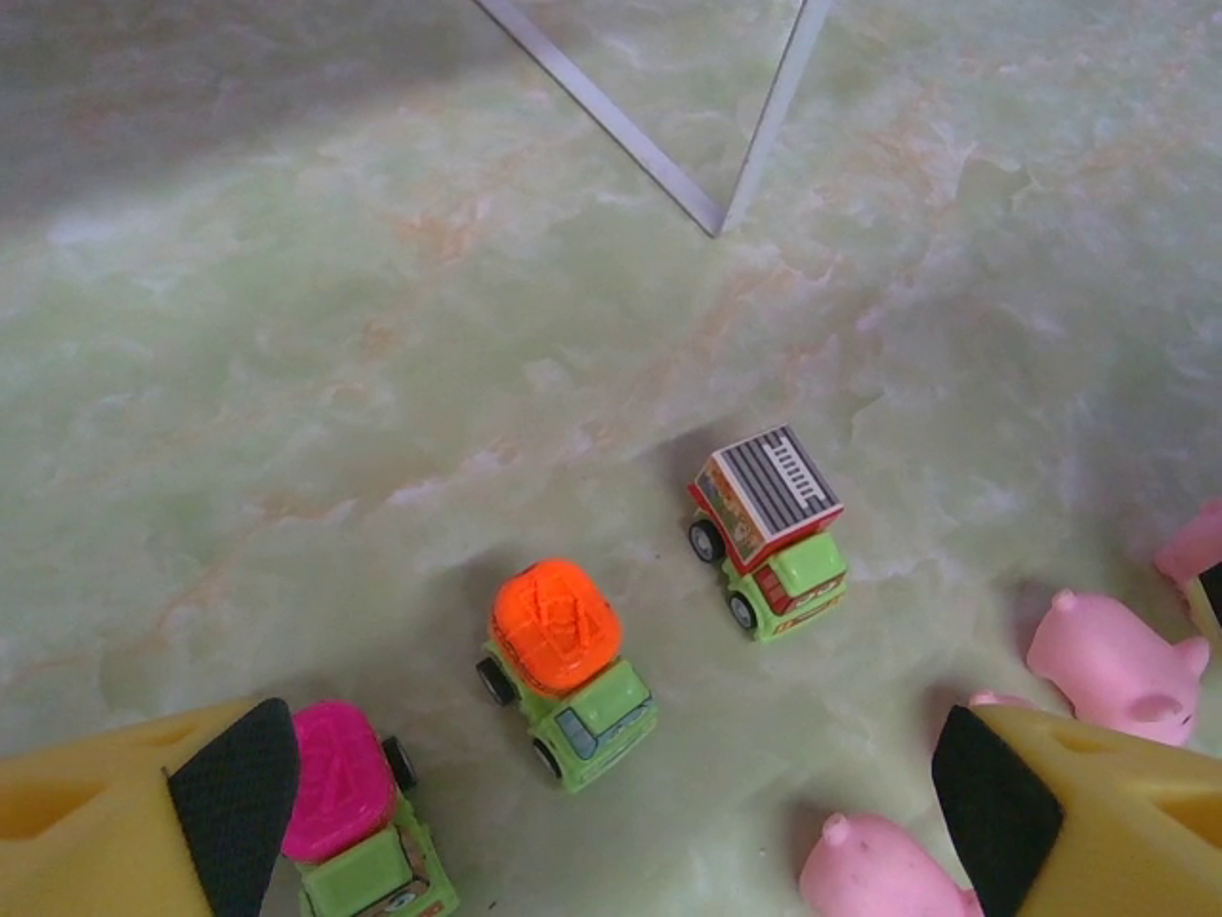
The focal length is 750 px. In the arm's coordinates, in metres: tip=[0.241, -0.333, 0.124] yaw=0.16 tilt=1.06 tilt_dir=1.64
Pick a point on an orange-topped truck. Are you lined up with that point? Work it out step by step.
Orange-topped truck: pixel (554, 663)
Where the gripper would land if it went straight down: (546, 795)
Error right in the image ≈ -0.003 m
Error up in the image ≈ 0.024 m
Image right, in the arm's axes = (cos(yaw), sin(yaw)) = (cos(0.16), sin(0.16)) = (0.987, 0.159)
Image up, in the arm's axes = (-sin(yaw), cos(yaw)) = (-0.159, 0.987)
Move = error right * image right + error up * image up = -0.003 * (0.987, 0.159) + 0.024 * (-0.159, 0.987) = (-0.007, 0.023) m
Target = tip + move = (0.241, -0.333) + (-0.007, 0.023) = (0.234, -0.310) m
Length of the move = sqrt((-0.007)^2 + 0.023^2) = 0.024 m
Lined up (within 0.02 m)? 0.024 >= 0.02, so no
